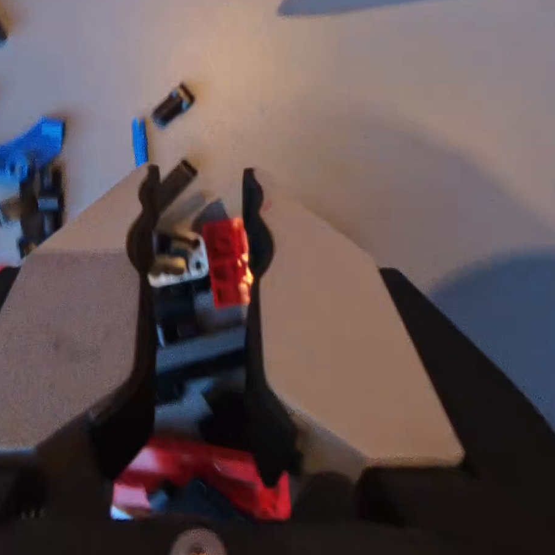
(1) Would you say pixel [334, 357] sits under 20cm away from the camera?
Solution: Yes
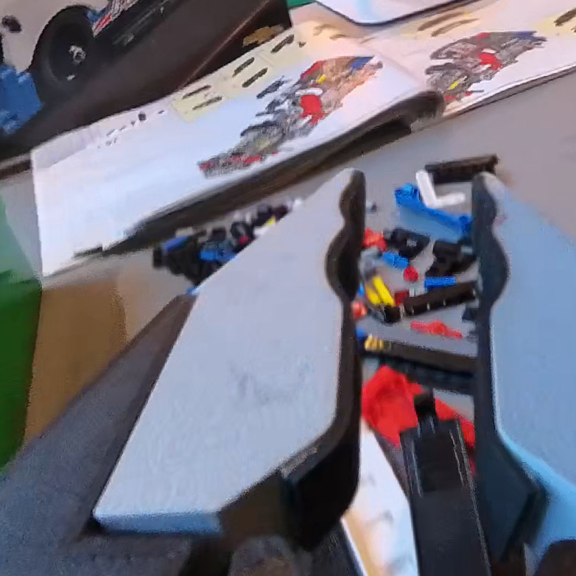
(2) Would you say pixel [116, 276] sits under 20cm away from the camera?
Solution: No
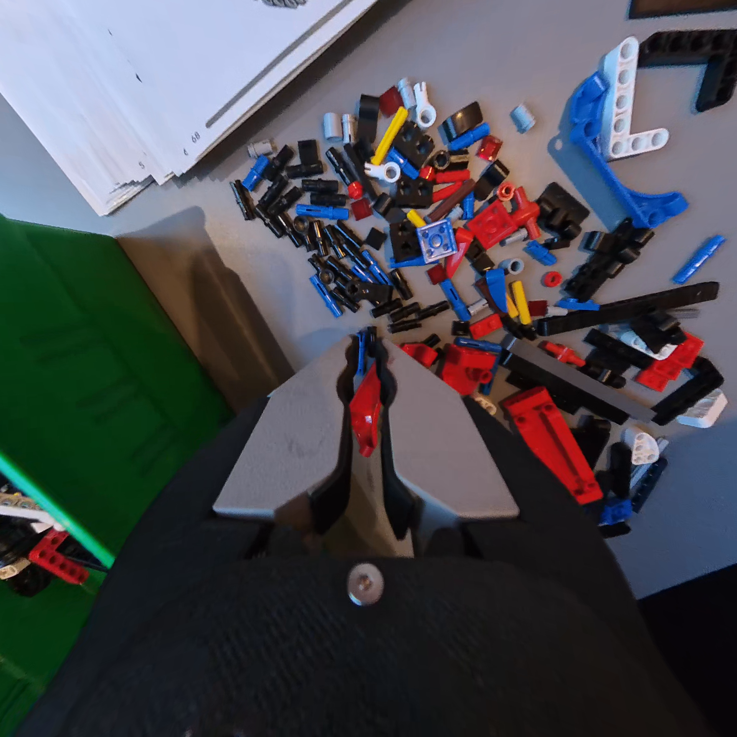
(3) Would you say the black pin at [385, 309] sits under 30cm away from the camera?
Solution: Yes
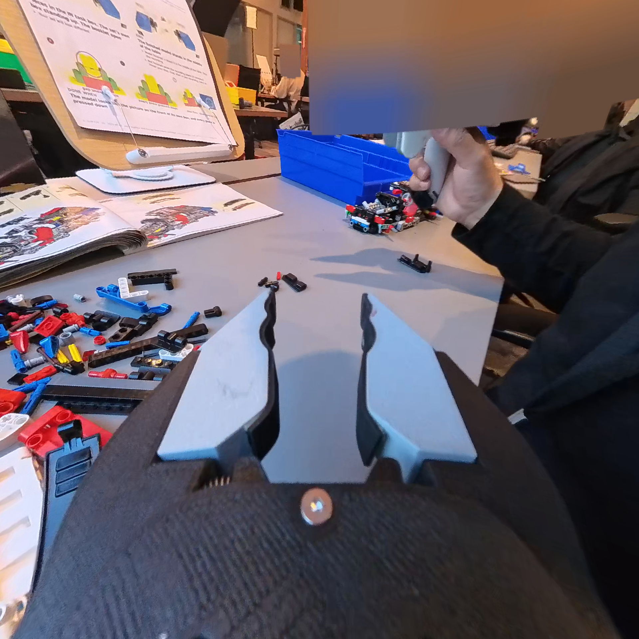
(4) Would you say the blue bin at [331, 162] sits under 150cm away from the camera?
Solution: Yes
